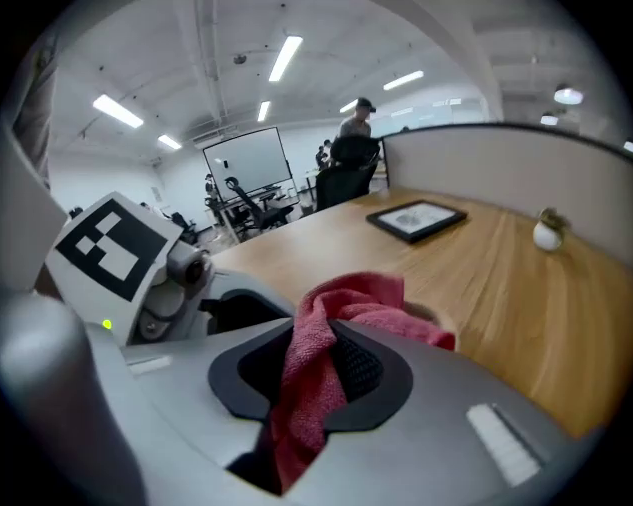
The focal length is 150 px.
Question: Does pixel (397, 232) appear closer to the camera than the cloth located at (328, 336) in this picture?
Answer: No.

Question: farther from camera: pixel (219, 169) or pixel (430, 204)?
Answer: pixel (219, 169)

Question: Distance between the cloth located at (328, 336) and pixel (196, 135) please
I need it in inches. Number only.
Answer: 224.5

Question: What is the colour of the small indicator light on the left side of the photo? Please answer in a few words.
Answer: Bright yellow-green.

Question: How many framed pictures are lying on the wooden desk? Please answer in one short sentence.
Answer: There is one framed picture lying on the desk.

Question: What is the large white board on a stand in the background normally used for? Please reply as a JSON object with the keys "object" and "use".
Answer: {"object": "whiteboard", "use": "writing and drawing with erasable markers"}

